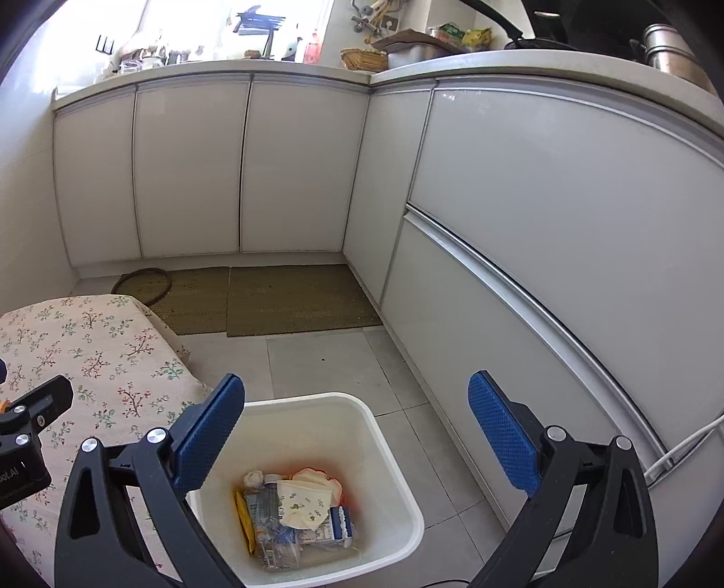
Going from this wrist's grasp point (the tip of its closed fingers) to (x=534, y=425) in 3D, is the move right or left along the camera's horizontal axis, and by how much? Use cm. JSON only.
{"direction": "right", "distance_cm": 5.5}

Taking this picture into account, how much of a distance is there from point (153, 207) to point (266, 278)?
1.671 feet

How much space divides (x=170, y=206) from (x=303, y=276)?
57.2 centimetres

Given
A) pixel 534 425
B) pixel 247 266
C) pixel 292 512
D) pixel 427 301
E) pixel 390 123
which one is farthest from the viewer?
pixel 247 266

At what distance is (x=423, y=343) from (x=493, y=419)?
1.787 ft

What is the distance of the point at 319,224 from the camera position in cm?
100.8

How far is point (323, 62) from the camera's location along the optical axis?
102.6 cm

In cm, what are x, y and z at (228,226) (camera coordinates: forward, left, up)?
(89.3, 45.1, 25.7)

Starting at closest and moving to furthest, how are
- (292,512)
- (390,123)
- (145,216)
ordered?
(292,512), (390,123), (145,216)

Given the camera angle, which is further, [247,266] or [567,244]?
[247,266]

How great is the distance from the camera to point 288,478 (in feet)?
1.257

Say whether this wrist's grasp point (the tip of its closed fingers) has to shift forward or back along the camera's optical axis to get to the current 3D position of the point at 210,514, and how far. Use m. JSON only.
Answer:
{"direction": "forward", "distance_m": 0.071}

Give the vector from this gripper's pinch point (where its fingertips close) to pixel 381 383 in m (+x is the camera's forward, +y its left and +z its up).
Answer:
(0.574, -0.064, -0.182)

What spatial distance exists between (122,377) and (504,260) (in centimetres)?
58.9

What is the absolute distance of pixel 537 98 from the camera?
26.3cm

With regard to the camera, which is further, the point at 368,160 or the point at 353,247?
the point at 353,247

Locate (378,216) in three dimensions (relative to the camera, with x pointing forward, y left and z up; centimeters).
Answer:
(78.8, -6.5, 24.1)

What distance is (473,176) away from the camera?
1.404 ft

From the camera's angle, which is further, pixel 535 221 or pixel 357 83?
pixel 357 83

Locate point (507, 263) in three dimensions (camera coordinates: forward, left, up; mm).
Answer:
(380, -232, 55)

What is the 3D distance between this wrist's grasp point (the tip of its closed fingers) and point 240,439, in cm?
27.9

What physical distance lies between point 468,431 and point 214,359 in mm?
628

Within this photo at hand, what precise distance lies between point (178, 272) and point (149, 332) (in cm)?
69.5

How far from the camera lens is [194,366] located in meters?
0.622

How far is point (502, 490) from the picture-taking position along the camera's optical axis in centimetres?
35.8

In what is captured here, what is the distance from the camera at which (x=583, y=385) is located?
25.0 cm

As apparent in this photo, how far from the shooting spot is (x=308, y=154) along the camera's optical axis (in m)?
0.837
